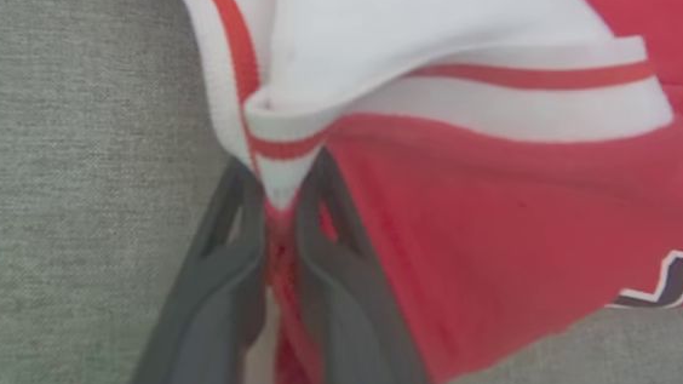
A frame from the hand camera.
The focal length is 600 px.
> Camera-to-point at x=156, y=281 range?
0.15 metres
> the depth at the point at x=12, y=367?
0.14 metres
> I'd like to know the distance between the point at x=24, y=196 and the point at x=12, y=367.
0.04 metres
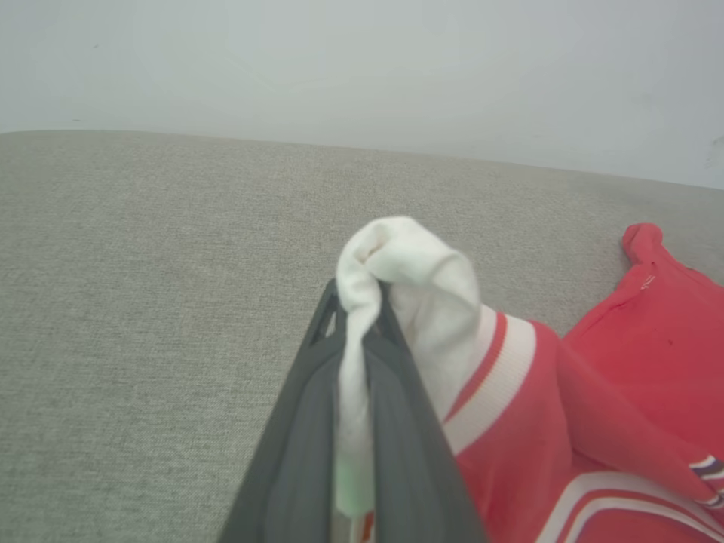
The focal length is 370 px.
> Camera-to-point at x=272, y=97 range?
0.56 metres
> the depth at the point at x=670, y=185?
0.46 metres
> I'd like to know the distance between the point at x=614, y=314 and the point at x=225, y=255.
0.27 metres
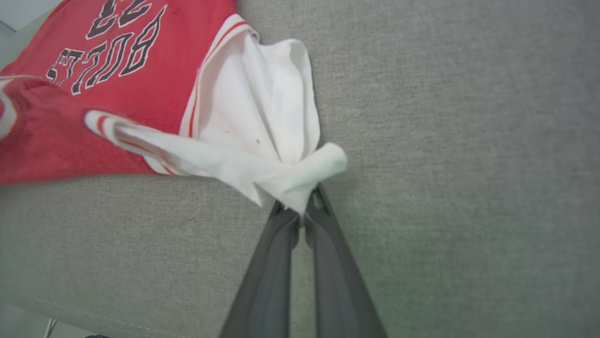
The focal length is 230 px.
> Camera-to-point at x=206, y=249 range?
0.12 metres
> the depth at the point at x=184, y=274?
0.12 metres
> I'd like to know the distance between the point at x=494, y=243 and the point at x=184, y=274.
0.15 metres
